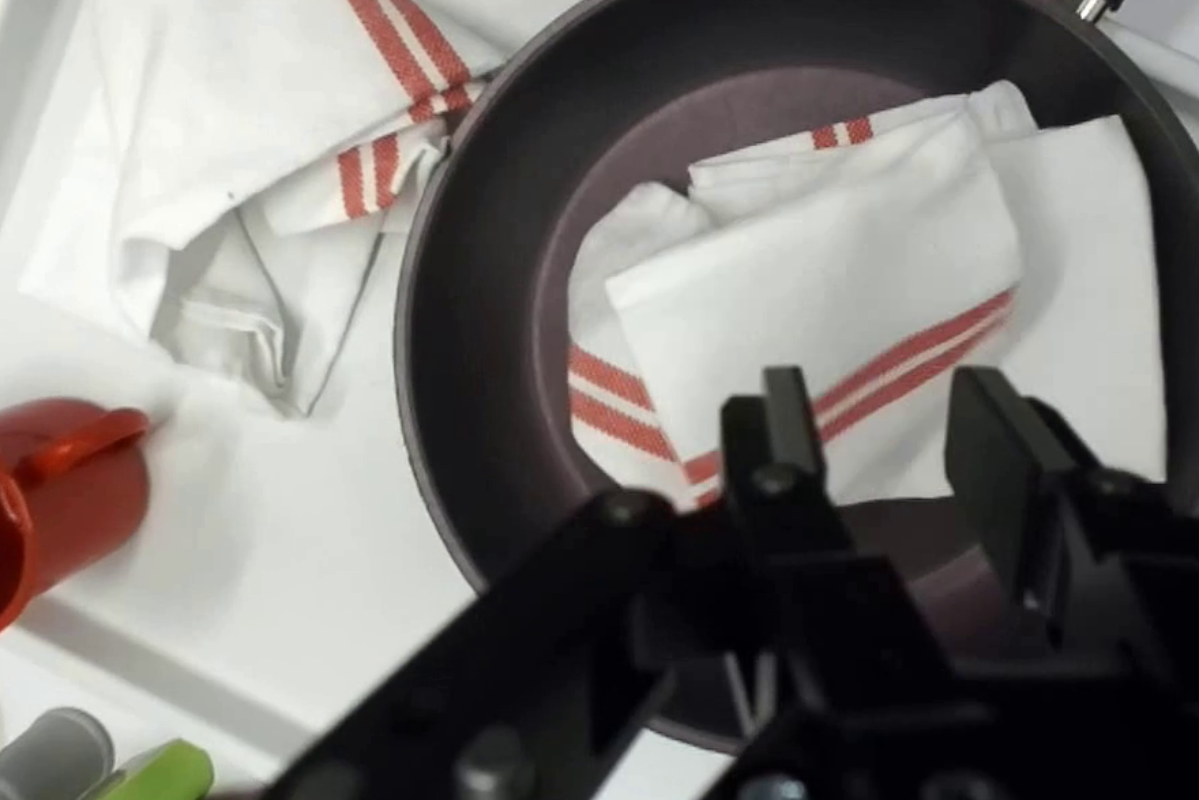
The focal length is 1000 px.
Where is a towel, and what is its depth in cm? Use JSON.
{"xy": [908, 243], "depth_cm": 35.2}
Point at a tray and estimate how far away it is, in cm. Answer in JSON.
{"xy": [285, 581], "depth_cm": 46.4}
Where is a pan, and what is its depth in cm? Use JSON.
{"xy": [781, 32], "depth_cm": 38.2}
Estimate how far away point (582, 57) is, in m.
0.364
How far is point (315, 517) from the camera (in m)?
0.458
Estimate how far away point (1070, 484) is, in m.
0.130
